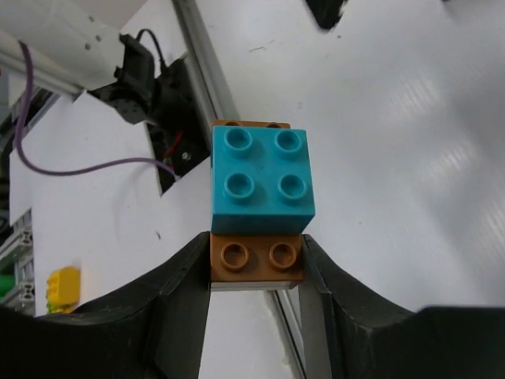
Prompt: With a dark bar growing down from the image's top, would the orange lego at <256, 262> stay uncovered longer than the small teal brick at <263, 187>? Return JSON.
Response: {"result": "yes"}

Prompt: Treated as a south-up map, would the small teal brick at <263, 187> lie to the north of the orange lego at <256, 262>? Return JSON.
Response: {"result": "no"}

